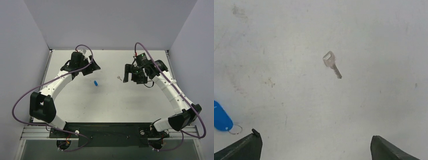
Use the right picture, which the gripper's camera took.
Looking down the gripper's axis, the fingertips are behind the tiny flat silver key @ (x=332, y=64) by 23.2 cm.
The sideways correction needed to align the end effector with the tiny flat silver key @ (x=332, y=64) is 1.9 cm right.
